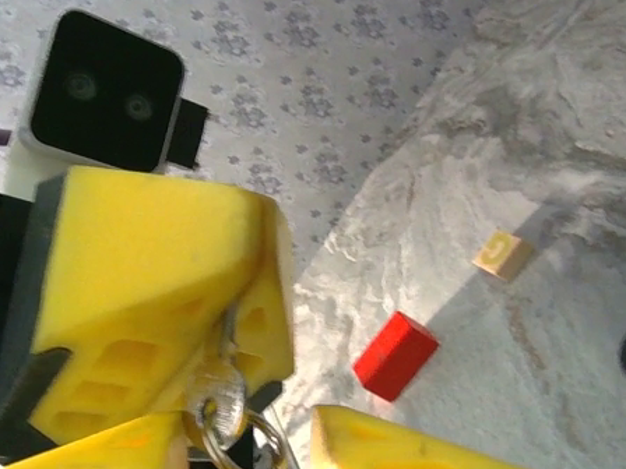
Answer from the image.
Claim one: the red block at pixel column 397, row 355 sits left of the tan block at pixel column 503, row 256. Claim two: the red block at pixel column 397, row 355 sits right of the tan block at pixel column 503, row 256. Which claim is false, the first claim or the second claim? -> The second claim.
Reading the image from its right edge, does the tan block at pixel column 503, row 256 come later than the key at pixel column 231, row 359? -> No.
If a laser pointer's dot moved from the red block at pixel column 397, row 355 to the key at pixel column 231, row 359 on a screen displaying this picture, would it travel left or right? -> Left.
Scanning this photo from top to bottom, which of the red block at pixel column 397, row 355 or the tan block at pixel column 503, row 256 do you reach last? -> The red block.
